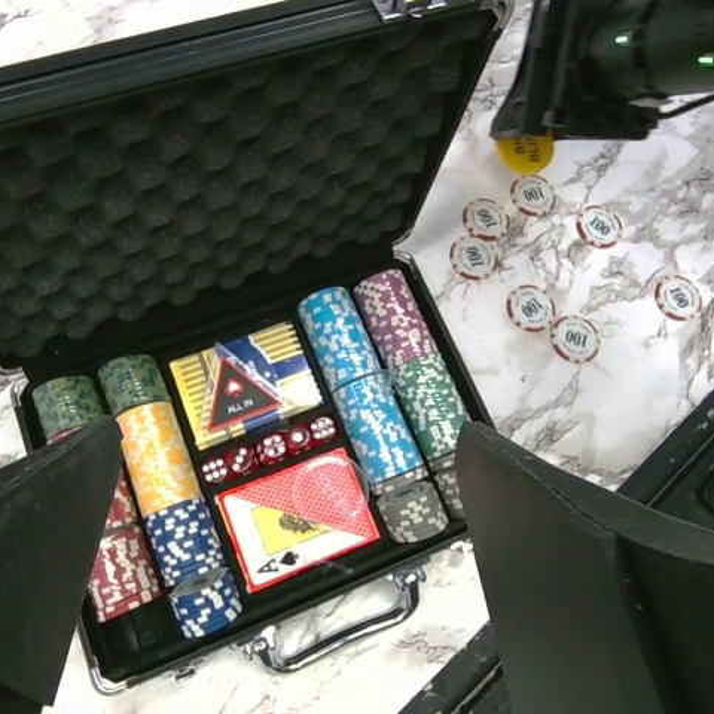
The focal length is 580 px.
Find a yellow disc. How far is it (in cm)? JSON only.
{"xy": [527, 155], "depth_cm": 46.3}
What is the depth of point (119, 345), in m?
0.39
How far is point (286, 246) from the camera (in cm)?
39.3
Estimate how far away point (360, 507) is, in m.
0.39
